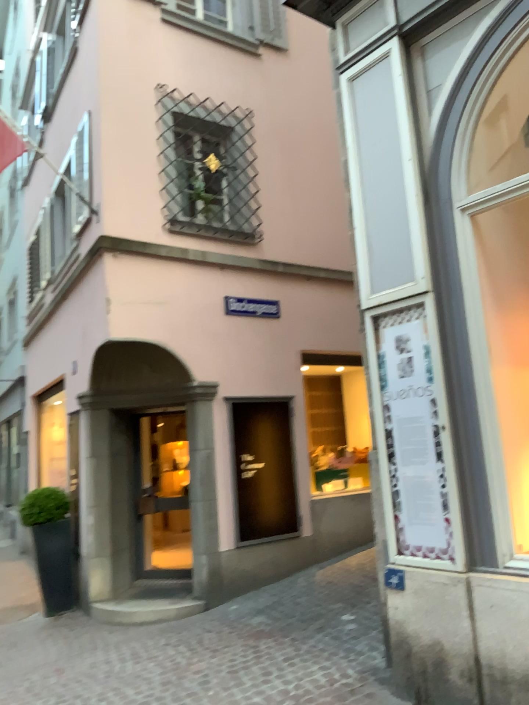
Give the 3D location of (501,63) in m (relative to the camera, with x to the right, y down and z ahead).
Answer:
(1.38, -1.63, 3.42)

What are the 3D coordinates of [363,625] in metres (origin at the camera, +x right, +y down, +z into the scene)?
(0.79, 2.21, 4.65)

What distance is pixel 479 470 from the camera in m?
3.27

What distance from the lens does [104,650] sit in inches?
190

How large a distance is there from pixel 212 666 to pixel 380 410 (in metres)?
2.20

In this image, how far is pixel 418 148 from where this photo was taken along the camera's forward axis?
145 inches

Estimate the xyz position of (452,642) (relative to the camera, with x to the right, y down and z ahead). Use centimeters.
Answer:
(103, 162, 322)

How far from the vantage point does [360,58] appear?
4.03m

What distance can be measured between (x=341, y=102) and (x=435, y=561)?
3105mm

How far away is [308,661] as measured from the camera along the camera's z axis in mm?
4090

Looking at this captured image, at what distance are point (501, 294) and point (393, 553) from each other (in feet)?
5.54

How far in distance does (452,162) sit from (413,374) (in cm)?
129

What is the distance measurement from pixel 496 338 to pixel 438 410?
53 cm

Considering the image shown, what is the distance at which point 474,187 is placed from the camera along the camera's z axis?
12.1 feet

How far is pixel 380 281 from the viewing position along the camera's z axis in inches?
150

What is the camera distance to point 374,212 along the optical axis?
3865mm

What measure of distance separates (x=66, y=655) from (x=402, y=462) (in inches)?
128

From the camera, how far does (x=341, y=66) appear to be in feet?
13.8
